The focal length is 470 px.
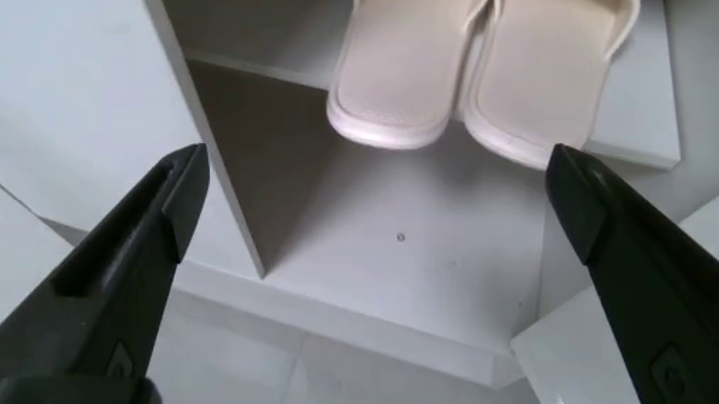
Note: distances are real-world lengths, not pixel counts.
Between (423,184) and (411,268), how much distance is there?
9.6cm

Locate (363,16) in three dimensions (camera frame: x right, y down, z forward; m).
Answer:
(0.003, -0.124, 0.301)

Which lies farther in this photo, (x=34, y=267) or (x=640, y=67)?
(x=34, y=267)

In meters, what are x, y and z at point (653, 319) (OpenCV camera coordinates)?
(0.053, 0.021, 0.085)

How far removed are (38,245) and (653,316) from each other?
2.440ft

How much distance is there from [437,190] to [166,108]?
0.323 metres

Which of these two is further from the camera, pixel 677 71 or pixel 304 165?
pixel 304 165

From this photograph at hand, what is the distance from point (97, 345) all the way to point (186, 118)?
19.9 cm

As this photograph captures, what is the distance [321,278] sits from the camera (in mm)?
468

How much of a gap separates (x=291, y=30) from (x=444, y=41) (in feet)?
0.357

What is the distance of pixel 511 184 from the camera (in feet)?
1.658

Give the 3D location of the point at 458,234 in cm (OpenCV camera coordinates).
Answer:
(10.3, 3.3, 48.5)

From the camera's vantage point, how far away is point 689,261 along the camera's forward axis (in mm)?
83

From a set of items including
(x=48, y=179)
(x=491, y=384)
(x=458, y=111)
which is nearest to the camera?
(x=458, y=111)

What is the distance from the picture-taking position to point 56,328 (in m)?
0.070

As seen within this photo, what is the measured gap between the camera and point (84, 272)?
81mm

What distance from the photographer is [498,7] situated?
11.44 inches

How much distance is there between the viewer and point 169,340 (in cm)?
58.6

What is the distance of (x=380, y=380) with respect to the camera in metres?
0.574

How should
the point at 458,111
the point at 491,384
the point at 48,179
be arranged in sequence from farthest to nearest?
the point at 491,384 → the point at 48,179 → the point at 458,111

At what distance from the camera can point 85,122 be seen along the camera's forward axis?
287 mm

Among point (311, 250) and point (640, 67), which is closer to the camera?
point (640, 67)

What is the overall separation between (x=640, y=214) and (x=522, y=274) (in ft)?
1.285
